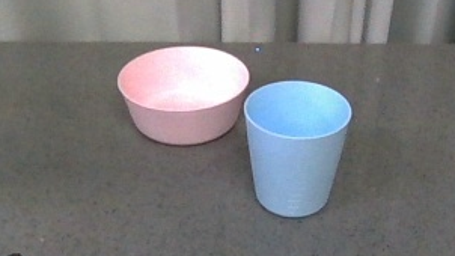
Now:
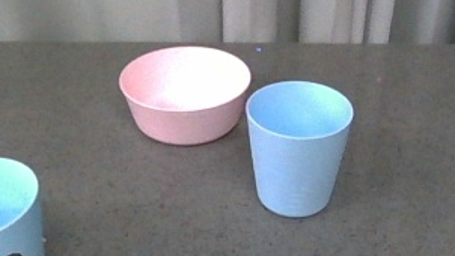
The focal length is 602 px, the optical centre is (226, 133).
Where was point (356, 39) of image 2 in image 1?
[354, 39]
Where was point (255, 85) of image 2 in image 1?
[253, 84]
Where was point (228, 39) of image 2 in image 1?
[226, 39]
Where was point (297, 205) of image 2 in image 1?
[295, 205]
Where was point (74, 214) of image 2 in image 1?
[72, 214]
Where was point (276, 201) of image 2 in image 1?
[274, 201]
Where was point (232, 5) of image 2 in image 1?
[231, 4]
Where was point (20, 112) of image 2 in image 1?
[18, 111]
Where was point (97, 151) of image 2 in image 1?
[95, 151]
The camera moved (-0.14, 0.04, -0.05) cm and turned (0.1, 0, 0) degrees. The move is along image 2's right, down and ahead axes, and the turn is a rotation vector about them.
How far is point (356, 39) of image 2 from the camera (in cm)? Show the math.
In image 1: (354, 39)
Lens distortion: small
With the camera's turn undone = (354, 39) rotated by (-0.1, 0, 0) degrees = (354, 40)
Disparity in x = 354 - 356 = -2 px, too small to triangulate
Depth by eye ≈ 71.7 cm
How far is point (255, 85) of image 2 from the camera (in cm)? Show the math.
In image 1: (253, 84)
Lens distortion: small
With the camera's turn undone = (253, 84) rotated by (-0.1, 0, 0) degrees = (253, 85)
Disparity in x = 253 - 255 = -2 px, too small to triangulate
Depth by eye ≈ 63.6 cm
